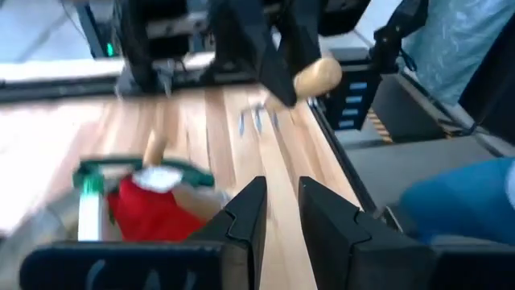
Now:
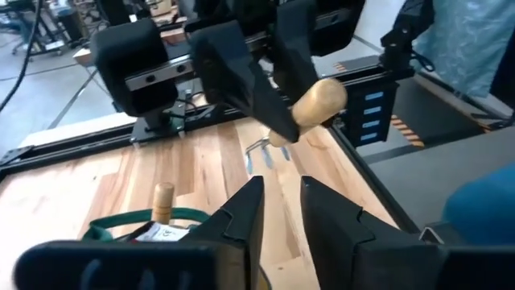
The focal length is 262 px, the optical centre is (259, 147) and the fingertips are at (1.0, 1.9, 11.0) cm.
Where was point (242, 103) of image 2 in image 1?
[249, 67]
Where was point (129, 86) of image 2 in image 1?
[147, 32]
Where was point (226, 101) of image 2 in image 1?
[234, 63]
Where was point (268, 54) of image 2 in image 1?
[278, 26]
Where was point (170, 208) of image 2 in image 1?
[161, 157]
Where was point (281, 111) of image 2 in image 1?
[283, 79]
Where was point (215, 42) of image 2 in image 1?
[235, 4]
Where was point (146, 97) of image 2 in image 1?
[159, 45]
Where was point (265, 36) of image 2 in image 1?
[279, 8]
